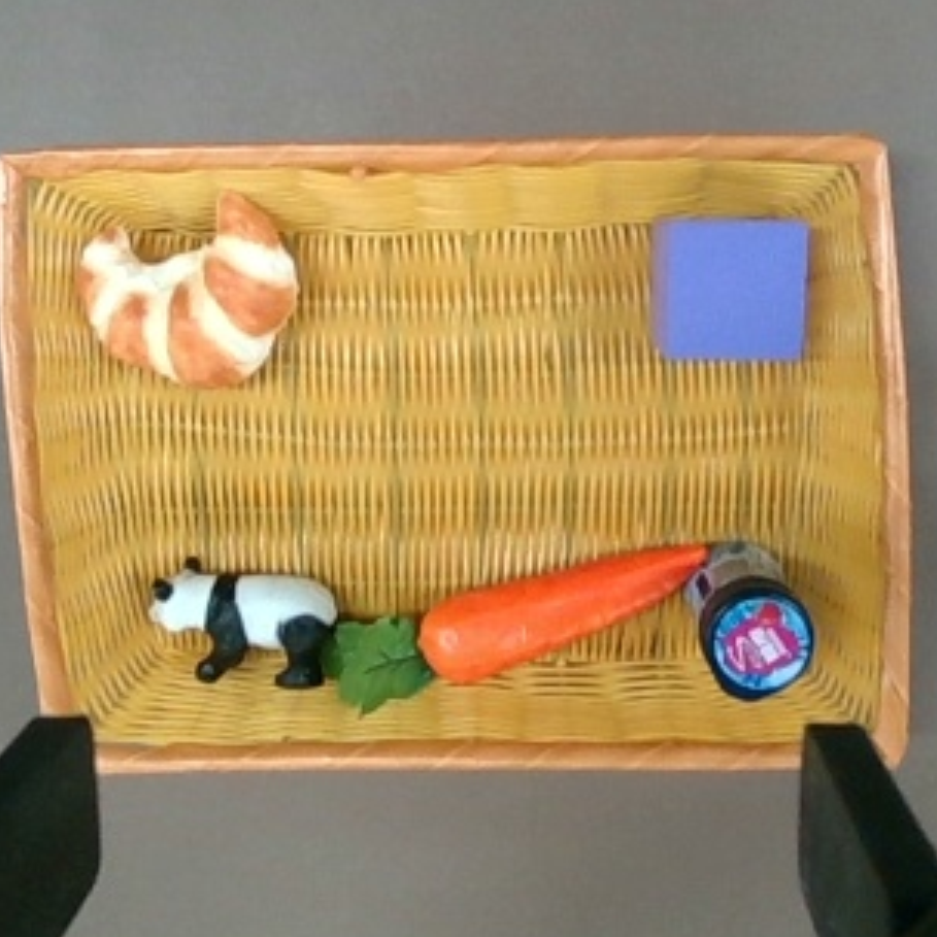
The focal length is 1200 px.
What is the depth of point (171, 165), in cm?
52.8
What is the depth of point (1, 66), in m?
0.587
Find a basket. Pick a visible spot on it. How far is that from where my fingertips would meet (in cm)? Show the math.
Where the fingertips would meet: at (448, 794), depth ≈ 16.4 cm
Basket: at (462, 419), depth ≈ 58.9 cm
Forward = object depth - fingertip depth = 58.9 - 16.4 = 42.5 cm
Right of the fingertips ≈ -2.0 cm
Down from the fingertips ≈ -2.4 cm
Straight-line distance = sqrt(forward^2 + right^2 + down^2) = sqrt(42.5^2 + (-2.0)^2 + (-2.4)^2) = 42.6 cm
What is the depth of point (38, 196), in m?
0.538
